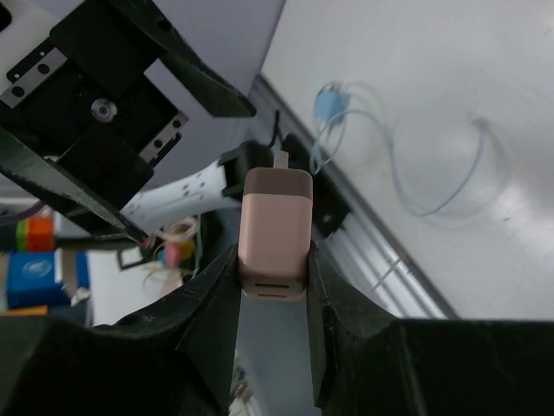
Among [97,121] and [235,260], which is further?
[97,121]

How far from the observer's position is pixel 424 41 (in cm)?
40.9

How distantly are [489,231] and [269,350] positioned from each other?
0.499 metres

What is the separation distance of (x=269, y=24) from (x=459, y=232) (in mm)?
541

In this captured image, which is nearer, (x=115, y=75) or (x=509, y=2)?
(x=115, y=75)

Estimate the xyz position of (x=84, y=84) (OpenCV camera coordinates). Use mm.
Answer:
(-126, -81, 235)

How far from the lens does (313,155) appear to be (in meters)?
0.578

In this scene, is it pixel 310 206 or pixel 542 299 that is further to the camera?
pixel 542 299

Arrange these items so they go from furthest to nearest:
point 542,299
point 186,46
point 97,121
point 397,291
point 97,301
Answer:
point 97,301 → point 397,291 → point 542,299 → point 97,121 → point 186,46

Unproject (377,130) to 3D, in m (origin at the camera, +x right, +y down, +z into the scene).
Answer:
(0.134, -0.104, 0.473)

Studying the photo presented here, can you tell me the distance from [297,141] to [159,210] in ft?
0.827

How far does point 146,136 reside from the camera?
0.859ft

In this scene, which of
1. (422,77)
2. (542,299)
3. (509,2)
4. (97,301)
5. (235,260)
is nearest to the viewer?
(235,260)

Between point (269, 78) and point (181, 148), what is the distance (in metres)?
0.252

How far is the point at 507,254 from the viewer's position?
33.3 centimetres

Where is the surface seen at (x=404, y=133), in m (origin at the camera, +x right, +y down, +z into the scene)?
(0.157, -0.092, 0.435)

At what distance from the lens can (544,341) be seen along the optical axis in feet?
0.104

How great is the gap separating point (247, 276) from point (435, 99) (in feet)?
1.235

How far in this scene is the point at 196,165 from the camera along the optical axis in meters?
0.852

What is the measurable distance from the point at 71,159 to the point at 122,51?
3.03 inches

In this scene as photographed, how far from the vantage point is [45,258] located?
2.587 m

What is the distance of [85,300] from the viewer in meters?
2.560

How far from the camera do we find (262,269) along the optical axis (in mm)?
123
